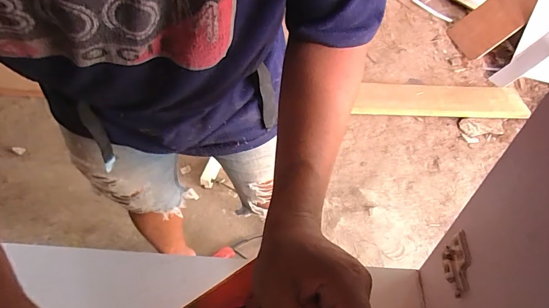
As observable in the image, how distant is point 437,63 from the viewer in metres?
2.215

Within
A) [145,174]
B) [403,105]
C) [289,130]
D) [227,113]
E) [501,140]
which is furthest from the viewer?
[403,105]

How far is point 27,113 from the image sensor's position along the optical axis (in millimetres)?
1943

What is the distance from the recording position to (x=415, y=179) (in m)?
1.544

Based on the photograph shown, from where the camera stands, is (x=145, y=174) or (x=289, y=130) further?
(x=145, y=174)

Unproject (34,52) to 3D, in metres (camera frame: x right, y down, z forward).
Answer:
(-0.202, -0.087, 0.320)

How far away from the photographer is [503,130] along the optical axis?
1753 mm

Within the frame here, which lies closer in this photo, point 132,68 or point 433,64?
point 132,68

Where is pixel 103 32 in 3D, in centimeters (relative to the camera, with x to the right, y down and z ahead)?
(-13.9, -10.0, 30.1)

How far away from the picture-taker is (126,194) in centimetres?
75.4

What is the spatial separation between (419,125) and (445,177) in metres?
0.330

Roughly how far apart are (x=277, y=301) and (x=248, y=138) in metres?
0.372

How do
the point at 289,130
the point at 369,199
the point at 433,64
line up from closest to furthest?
the point at 289,130 < the point at 369,199 < the point at 433,64

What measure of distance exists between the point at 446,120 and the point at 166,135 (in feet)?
5.583

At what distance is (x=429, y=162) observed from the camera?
1.609 metres

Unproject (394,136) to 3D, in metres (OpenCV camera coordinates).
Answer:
(0.662, -0.095, 1.793)

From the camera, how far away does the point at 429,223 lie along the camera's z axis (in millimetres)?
1415

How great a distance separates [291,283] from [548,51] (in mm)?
2412

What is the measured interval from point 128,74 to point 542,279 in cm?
40.0

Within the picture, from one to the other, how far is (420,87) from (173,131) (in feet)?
5.789

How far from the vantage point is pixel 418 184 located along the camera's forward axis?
152.1 centimetres

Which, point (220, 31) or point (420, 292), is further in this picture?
point (420, 292)

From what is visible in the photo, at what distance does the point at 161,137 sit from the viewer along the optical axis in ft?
1.789
